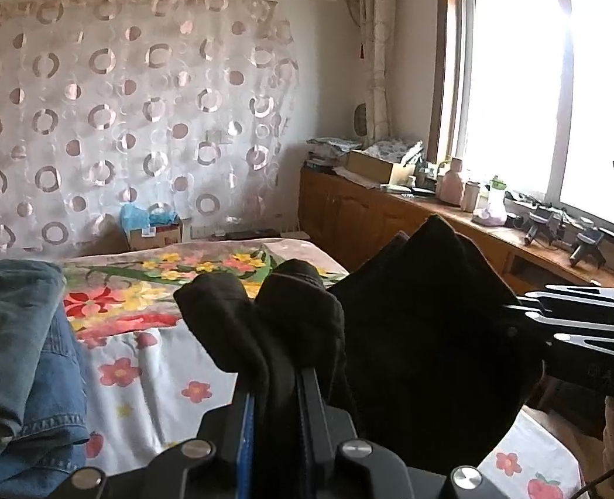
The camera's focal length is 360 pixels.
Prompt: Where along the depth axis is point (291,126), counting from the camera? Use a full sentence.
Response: From where the picture was taken, point (291,126) is about 2.20 m away.

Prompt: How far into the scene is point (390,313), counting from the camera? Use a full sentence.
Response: In camera coordinates, point (390,313) has a depth of 0.19 m.

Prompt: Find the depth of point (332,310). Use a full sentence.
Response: Looking through the camera, point (332,310) is about 0.12 m away.

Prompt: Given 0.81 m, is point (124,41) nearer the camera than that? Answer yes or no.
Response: no

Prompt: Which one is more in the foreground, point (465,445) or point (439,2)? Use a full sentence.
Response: Point (465,445) and point (439,2) differ in depth, and the closer of them is point (465,445).

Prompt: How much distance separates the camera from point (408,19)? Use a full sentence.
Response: The depth of point (408,19) is 1.87 m.

